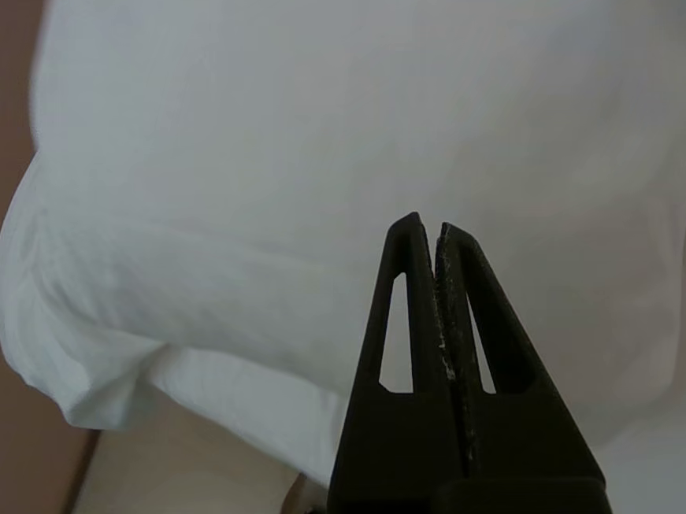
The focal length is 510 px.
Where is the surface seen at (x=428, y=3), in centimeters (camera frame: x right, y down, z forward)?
(2.4, -7.3, 14.3)

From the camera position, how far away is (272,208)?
0.178m

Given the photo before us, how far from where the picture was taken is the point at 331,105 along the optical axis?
0.160m

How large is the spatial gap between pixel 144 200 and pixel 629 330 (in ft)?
0.612

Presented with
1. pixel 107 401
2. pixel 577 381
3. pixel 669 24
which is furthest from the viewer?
pixel 107 401

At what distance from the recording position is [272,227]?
7.05 inches

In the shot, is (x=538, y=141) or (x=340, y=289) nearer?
(x=538, y=141)

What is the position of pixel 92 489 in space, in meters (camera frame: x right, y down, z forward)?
(-0.527, 0.494, 1.123)

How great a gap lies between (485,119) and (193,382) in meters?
0.490

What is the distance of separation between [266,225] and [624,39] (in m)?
0.126

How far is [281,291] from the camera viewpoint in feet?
0.615

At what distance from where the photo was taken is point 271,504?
2.550 ft

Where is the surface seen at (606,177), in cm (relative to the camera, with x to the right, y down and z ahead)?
(7.9, -2.4, 14.3)

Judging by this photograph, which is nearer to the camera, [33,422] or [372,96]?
[372,96]

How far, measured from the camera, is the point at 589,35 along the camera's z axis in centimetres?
13.4

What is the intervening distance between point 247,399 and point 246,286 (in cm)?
29.7

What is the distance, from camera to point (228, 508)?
2.748ft

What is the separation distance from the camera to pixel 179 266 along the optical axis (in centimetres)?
21.2

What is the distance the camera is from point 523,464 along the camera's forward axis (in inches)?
2.70

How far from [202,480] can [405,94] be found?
35.17 inches

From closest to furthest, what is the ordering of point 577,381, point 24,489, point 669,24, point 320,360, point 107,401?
point 669,24 < point 577,381 < point 320,360 < point 107,401 < point 24,489

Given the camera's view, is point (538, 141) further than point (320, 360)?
No

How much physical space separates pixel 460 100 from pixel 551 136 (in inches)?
1.12
